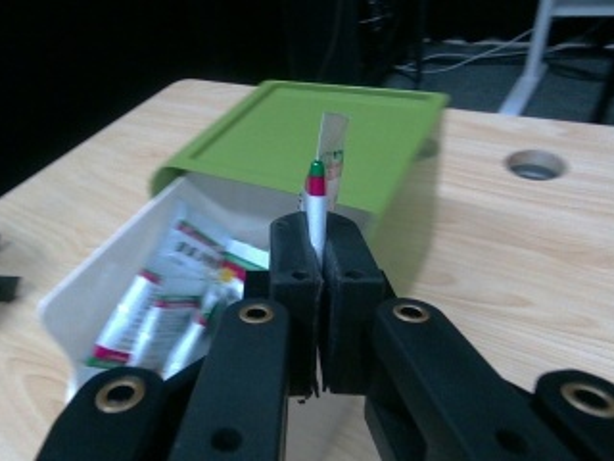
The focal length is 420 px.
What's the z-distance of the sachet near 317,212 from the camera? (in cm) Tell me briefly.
Somewhere near 9.4 centimetres.

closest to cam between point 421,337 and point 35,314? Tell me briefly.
Point 421,337, it seems.

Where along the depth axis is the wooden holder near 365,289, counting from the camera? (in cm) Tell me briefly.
I don't see a wooden holder.

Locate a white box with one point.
114,289

